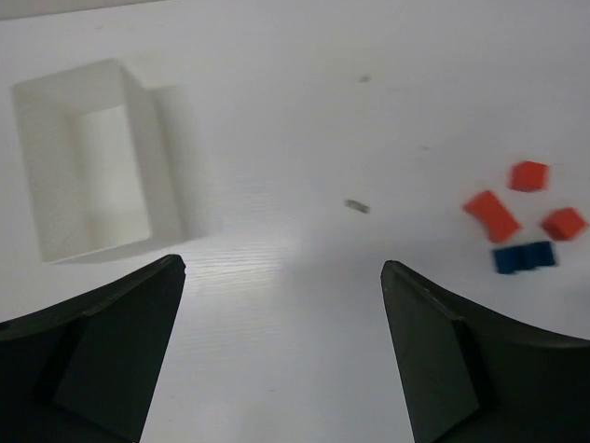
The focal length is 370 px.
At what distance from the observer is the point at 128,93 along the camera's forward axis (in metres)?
0.397

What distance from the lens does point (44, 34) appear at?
0.482 m

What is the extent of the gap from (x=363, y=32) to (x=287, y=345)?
40.9cm

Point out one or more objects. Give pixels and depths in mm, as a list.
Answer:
- white box (90, 157): 462 mm

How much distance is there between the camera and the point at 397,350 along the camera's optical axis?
0.413 feet

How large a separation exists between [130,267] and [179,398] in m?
0.173

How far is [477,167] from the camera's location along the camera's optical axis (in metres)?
0.456

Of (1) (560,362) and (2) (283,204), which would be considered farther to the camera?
(2) (283,204)

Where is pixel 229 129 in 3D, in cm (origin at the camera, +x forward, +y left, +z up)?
(46.8, 8.3, 11.8)

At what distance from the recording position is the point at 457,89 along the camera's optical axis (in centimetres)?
46.5

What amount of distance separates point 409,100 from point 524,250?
8.95 inches

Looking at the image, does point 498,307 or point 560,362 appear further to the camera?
point 498,307

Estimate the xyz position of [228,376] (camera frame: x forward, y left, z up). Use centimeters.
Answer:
(44.4, 8.1, -18.9)

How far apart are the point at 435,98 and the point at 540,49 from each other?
0.148 metres

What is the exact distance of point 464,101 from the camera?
18.25 inches

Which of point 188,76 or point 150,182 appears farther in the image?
point 188,76

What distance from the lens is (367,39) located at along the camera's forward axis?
1.551ft

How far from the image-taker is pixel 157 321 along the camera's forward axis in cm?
12.4
